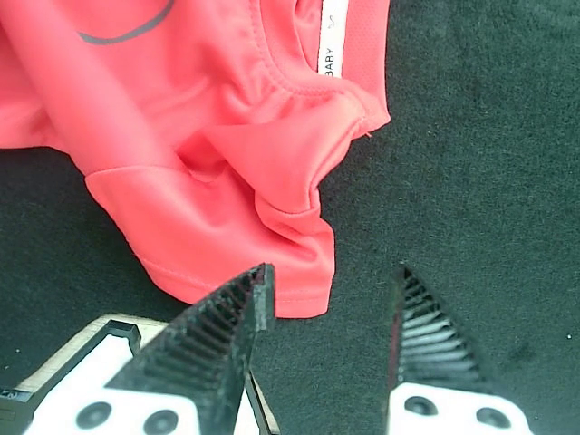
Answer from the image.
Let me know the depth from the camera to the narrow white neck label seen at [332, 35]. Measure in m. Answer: The depth is 0.184 m.
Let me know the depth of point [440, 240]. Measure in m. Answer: The depth is 0.214 m.
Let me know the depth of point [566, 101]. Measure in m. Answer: The depth is 0.201 m.
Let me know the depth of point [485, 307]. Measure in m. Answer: The depth is 0.225 m.
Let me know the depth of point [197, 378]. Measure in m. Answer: The depth is 0.086 m.
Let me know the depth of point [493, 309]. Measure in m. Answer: The depth is 0.226 m.
